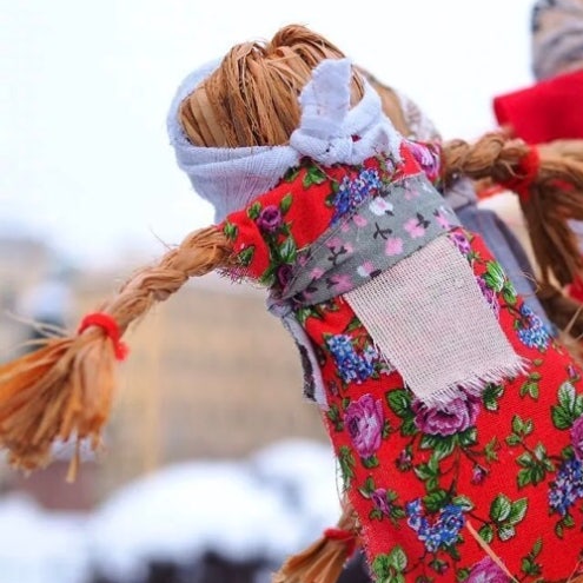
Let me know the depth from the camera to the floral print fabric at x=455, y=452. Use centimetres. Estimated at 53.3 cm.
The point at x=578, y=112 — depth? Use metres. The point at x=578, y=112 sits about 0.709 m away.
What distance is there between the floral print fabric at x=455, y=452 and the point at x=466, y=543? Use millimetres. Straight line: 25 mm.
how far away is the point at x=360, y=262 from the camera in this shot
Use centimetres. Looks like 53.8 cm.
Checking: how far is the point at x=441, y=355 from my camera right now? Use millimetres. The point at x=441, y=355 sits about 534 mm away.
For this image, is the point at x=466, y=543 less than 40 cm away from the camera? Nope
